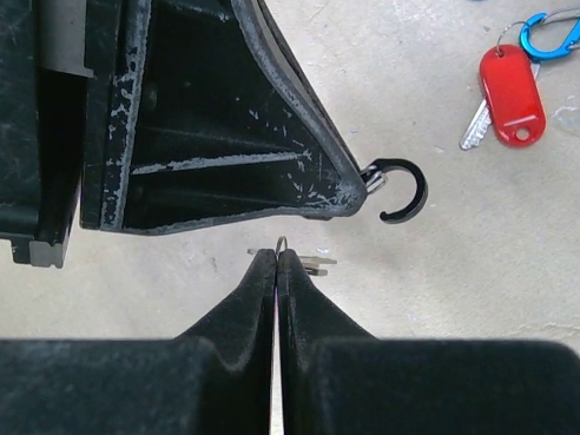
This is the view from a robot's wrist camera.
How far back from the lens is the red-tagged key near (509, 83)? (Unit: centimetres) approx. 21.6 cm
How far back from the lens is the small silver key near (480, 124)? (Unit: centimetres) approx. 22.3 cm
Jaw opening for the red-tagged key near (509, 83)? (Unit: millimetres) approx. 22 mm
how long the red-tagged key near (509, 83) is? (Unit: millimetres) approx. 49 mm
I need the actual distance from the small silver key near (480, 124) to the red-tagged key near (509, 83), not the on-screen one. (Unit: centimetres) approx. 2.2 cm
